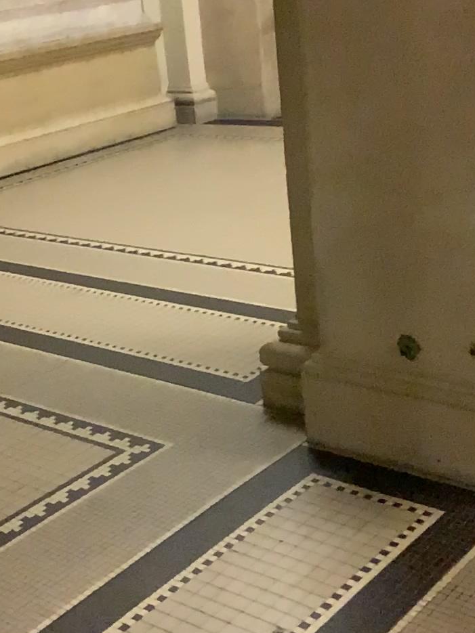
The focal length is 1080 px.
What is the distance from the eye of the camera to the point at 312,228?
2.82 m

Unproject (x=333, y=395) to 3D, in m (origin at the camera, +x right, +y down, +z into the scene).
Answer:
(0.25, 0.21, 2.84)

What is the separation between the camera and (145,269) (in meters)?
4.62

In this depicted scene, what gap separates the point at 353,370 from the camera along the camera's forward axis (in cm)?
282

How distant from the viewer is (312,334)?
2.91m

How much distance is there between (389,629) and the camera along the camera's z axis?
2176 mm

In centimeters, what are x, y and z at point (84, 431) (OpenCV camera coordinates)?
(-46, 34, 321)

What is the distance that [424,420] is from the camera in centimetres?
272

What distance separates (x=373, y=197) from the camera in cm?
265

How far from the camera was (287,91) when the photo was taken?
2935 millimetres

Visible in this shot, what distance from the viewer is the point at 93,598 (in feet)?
7.78
